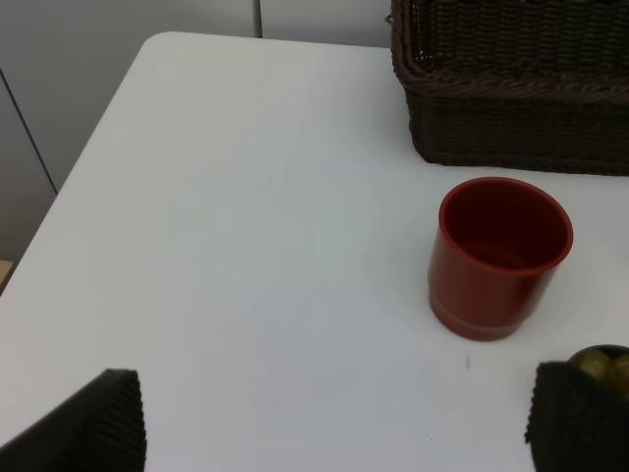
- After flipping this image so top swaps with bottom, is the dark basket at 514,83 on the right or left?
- Right
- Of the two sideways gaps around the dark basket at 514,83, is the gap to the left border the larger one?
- Yes
